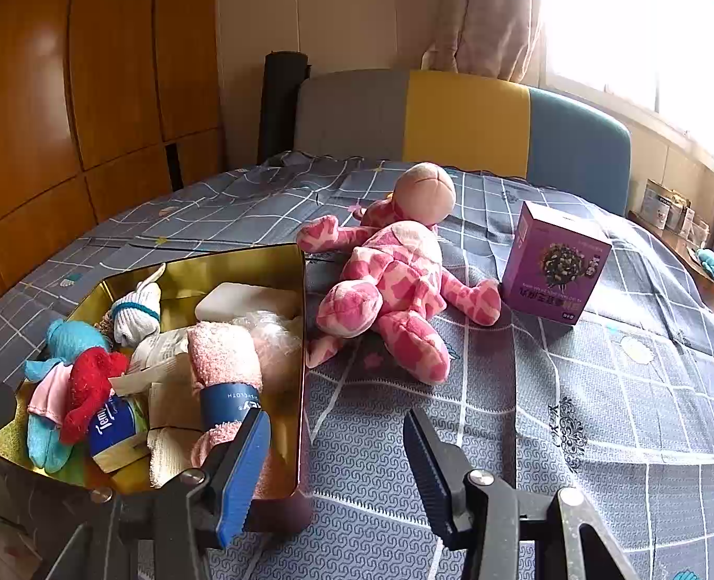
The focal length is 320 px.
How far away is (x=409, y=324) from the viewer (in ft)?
0.784

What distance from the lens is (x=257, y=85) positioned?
1.165 meters

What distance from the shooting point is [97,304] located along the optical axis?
30.3cm

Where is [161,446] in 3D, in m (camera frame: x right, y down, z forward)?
(-0.121, 0.095, 0.155)

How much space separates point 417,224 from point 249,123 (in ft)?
4.269

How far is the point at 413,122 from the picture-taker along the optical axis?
86.9 cm

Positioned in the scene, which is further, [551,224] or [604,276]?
[604,276]

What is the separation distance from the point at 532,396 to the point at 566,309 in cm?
14.5

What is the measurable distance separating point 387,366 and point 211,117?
142.5 cm

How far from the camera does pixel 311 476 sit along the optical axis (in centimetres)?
17.8

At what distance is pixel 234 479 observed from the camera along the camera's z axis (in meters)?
0.071

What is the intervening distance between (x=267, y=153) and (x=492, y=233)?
0.891 meters

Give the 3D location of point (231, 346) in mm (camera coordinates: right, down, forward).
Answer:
(-79, 34, 190)

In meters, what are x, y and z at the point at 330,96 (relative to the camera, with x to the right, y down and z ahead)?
(-0.077, -0.649, 0.928)

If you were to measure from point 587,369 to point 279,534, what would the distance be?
324 mm

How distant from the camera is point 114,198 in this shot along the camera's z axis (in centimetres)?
82.8

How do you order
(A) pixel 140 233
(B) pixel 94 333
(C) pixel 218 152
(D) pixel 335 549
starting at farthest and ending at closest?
(C) pixel 218 152, (A) pixel 140 233, (B) pixel 94 333, (D) pixel 335 549

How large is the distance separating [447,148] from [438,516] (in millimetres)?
962

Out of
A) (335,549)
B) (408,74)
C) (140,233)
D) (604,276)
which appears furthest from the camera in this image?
(408,74)

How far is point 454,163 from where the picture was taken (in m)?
0.869

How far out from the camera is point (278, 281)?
0.358m

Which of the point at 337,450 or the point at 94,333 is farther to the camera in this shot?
the point at 94,333

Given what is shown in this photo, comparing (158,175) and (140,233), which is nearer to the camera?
(140,233)
